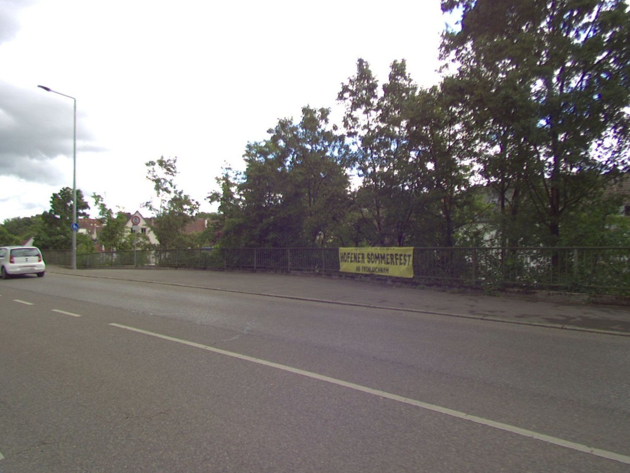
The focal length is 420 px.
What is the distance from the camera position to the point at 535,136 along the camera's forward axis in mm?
9449

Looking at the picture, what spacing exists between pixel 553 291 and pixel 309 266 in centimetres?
1280

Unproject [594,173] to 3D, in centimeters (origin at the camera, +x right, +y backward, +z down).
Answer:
(631, -976, -138)

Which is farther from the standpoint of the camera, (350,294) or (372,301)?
(350,294)

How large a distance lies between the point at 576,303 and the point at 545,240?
9.12ft

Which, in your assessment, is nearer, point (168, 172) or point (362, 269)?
point (362, 269)

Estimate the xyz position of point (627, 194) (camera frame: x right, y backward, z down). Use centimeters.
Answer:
(773, -1074, -101)

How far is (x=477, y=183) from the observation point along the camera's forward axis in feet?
56.4

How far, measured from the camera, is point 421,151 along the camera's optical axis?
17.8 m

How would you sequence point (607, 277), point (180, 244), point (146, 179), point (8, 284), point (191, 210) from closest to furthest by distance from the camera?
point (607, 277)
point (8, 284)
point (180, 244)
point (191, 210)
point (146, 179)

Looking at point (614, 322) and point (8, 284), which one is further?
point (8, 284)

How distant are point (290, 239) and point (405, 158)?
21.7 ft

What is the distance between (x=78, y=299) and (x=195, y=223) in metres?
19.5

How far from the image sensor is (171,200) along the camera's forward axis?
110 ft

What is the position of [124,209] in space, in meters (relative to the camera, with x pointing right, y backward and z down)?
(-16.89, -37.17, -2.30)

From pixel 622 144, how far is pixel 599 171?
1599 millimetres

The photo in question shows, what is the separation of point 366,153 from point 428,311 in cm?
1299

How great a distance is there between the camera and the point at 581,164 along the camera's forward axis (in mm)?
9733

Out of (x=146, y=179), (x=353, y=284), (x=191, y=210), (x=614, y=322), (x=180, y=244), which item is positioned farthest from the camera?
(x=146, y=179)

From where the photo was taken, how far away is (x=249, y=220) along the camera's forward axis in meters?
22.6

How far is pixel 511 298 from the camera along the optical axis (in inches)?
412

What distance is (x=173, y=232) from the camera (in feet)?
96.7

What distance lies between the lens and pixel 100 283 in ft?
55.0
